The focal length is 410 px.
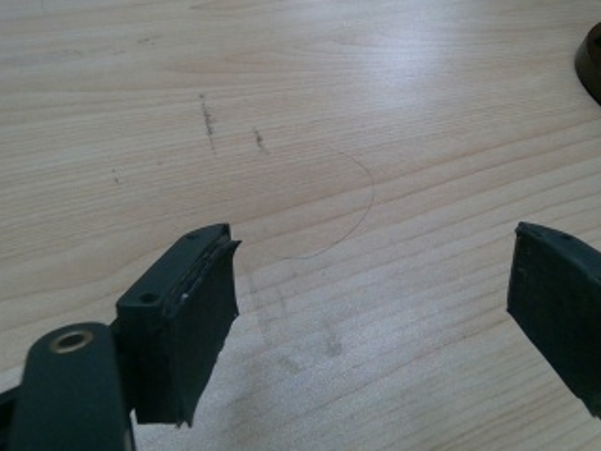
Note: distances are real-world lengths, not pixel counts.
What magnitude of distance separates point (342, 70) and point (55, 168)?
0.481 feet

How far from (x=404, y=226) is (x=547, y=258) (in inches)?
3.36

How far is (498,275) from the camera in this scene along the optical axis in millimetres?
155

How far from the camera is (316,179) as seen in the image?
0.180 m

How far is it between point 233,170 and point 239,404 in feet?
0.318

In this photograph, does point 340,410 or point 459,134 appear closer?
point 340,410

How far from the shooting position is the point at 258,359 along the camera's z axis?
13.8cm

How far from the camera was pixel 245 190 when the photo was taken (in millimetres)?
176

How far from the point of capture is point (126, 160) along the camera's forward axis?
0.184 meters

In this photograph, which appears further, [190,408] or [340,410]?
[340,410]

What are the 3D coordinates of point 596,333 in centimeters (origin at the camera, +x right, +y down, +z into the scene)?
(5.3, 1.9, 6.9)

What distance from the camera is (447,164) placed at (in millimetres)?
186

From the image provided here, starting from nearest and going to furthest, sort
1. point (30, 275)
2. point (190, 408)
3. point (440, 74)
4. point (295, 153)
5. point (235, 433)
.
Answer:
point (190, 408) < point (235, 433) < point (30, 275) < point (295, 153) < point (440, 74)

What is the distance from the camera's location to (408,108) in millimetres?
206

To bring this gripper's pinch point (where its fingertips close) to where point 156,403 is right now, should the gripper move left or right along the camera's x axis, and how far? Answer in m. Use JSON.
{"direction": "left", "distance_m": 0.042}

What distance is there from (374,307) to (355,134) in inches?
3.44

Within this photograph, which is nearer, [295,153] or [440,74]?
[295,153]

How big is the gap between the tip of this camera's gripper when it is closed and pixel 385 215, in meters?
0.061

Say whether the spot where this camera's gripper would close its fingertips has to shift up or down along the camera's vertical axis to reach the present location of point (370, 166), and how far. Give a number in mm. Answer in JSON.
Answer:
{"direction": "up", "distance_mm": 35}

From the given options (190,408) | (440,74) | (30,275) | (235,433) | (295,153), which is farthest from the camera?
(440,74)

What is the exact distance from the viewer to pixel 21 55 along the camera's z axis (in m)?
0.221

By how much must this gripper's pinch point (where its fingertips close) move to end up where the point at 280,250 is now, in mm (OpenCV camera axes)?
(-25, 2, 48)

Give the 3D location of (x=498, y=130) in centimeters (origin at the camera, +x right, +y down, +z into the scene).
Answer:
(10.0, -4.8, 19.9)

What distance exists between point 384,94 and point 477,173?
6.5cm

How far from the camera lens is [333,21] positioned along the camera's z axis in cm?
24.7

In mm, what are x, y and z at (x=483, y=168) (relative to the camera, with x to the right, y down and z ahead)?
(86, -27, 185)
